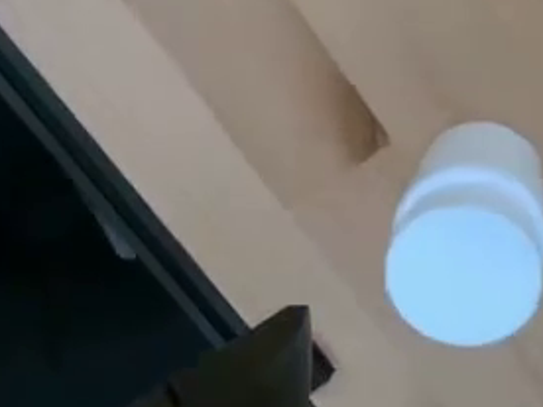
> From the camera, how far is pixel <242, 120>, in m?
Estimated at 0.219 metres.
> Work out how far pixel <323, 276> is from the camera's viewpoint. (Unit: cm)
23.0 centimetres or so.
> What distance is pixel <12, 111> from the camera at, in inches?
The depth is 9.8 inches.
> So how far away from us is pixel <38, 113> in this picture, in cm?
Estimated at 24.6 centimetres.
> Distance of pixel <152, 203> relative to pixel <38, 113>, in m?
They're about 0.051 metres apart.
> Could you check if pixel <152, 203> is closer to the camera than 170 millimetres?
no
